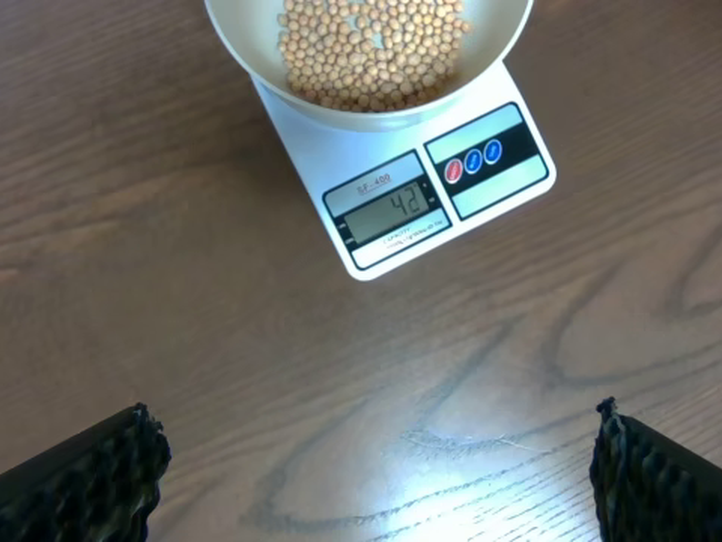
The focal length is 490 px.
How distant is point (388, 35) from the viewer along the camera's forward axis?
291 millimetres

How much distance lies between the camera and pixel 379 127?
257 millimetres

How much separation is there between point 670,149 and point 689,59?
0.227ft

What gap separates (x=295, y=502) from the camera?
314 mm

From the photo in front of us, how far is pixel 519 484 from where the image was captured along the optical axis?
0.310 metres

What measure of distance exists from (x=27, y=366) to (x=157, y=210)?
13.2 cm

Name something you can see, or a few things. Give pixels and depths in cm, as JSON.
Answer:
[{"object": "beans", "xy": [373, 42], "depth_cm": 29.1}, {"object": "scale", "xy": [510, 170], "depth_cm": 31.3}]

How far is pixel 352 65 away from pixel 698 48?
0.829 feet

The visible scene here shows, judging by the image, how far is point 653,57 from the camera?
1.097 feet

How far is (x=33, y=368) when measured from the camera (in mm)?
328

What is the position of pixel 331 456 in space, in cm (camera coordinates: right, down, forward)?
(-1.9, 12.0, 31.5)

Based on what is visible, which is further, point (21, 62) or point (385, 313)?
point (21, 62)

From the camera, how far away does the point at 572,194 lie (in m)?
0.327

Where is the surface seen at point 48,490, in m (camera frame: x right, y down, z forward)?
(-0.045, 0.031, 0.071)

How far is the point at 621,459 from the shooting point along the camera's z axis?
0.092 m

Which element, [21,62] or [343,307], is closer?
[343,307]

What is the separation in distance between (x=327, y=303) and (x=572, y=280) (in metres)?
0.165
